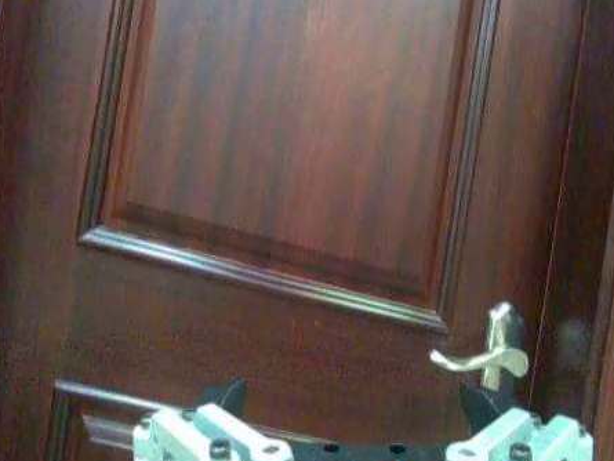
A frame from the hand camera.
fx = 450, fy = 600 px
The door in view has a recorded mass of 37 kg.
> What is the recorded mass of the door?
The recorded mass of the door is 37 kg.
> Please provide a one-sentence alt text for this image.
A robotic gripper is positioned before a reddish-brown panelled door with a metallic lever handle.
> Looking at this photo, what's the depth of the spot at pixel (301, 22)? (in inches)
21.9 inches
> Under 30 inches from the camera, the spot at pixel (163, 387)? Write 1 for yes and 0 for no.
1
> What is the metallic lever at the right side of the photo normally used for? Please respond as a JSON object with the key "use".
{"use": "opening and closing a door"}
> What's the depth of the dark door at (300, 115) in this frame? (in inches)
21.8 inches
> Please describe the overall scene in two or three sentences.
The photo shows a dark reddish-brown door with raised moulding framing its panels, viewed at a slight tilt. A shiny lever handle is mounted near its right edge. The pale and black parts of a gripper are visible along the bottom of the image.
